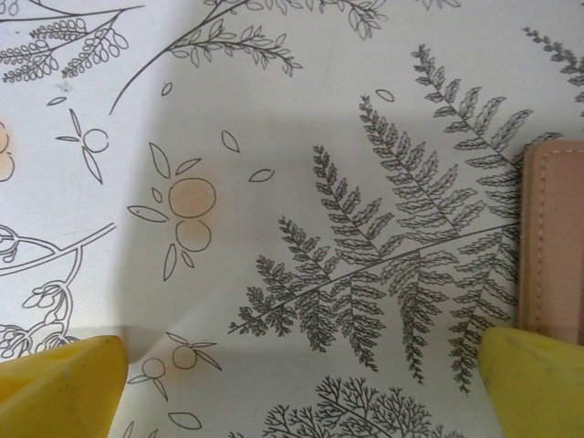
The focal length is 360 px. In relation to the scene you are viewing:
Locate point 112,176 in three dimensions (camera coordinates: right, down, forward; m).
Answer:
(-0.049, -0.012, 0.096)

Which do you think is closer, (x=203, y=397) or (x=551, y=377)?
(x=551, y=377)

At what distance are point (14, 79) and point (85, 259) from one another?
0.172 ft

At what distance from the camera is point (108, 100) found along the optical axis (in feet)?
0.31

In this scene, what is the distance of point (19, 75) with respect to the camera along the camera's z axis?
0.10 m

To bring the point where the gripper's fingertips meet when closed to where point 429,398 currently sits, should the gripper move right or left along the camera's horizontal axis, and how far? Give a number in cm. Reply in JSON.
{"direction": "right", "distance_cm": 3.5}

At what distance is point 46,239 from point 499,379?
0.404 ft

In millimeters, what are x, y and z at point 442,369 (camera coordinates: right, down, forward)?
(40, 40, 95)

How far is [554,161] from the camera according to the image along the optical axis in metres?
0.09

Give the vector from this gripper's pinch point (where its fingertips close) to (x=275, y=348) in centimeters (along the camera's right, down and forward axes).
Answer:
(-0.7, 0.0, 0.2)

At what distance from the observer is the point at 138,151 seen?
95mm

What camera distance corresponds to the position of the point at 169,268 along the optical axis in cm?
9.6

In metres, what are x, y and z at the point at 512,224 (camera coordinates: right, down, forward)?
(0.058, 0.001, 0.094)

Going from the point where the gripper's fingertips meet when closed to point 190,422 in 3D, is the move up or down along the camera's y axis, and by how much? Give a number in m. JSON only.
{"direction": "down", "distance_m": 0.022}

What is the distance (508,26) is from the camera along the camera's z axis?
0.305 feet

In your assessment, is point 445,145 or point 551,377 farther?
point 445,145

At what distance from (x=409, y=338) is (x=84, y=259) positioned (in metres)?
0.09

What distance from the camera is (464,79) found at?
93 mm

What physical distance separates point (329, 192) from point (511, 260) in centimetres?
5.2

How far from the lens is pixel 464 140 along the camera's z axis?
0.09 metres

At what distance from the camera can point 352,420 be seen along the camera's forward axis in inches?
3.79

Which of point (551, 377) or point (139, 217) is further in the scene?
point (139, 217)

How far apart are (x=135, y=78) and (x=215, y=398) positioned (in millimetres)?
89

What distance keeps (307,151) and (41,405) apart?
79mm

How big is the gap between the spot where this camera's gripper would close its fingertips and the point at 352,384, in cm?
1.7
